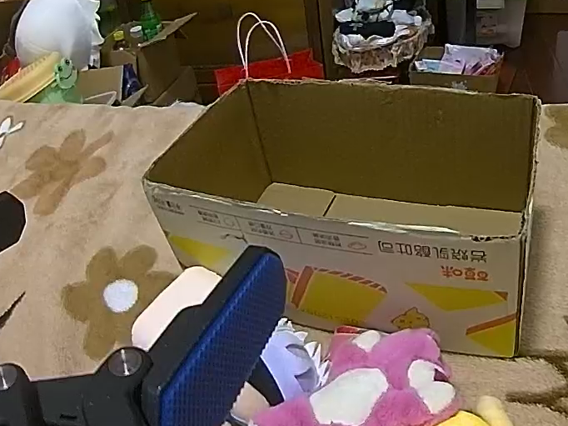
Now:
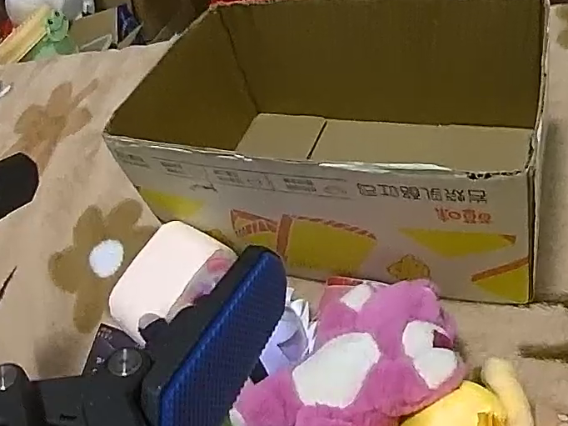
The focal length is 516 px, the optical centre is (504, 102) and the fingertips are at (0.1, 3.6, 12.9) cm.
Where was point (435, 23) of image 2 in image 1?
[438, 114]
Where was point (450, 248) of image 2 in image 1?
[450, 303]
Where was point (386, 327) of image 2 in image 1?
[393, 364]
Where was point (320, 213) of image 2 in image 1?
[340, 267]
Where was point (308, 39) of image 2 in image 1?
[328, 123]
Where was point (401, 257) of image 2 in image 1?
[405, 310]
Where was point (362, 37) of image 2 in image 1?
[373, 121]
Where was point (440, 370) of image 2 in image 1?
[441, 399]
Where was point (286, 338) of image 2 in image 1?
[300, 371]
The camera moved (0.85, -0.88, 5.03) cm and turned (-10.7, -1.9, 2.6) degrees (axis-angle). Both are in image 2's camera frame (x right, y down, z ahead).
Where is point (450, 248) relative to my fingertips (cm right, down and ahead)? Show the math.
In image 1: (450, 303)
Lens distortion: too large to triangulate
Estimated depth ≈ 23.2 cm
Right of the camera ≈ -2.5 cm
Down from the camera ≈ 6.8 cm
Offset = (right, down, depth) - fingertips = (-2.5, 6.8, 23.2) - (0.1, 3.6, 12.9) = (-2.6, 3.2, 10.3) cm
If I closed now, would that point be between the fingertips? no
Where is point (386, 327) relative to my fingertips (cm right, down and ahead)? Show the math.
In image 1: (393, 364)
Lens distortion: too large to triangulate
Estimated depth ≈ 20.7 cm
Right of the camera ≈ -5.2 cm
Down from the camera ≈ 9.8 cm
Offset = (right, down, depth) - fingertips = (-5.2, 9.8, 20.7) - (0.1, 3.6, 12.9) = (-5.3, 6.2, 7.8) cm
If I closed now, would that point be between the fingertips? no
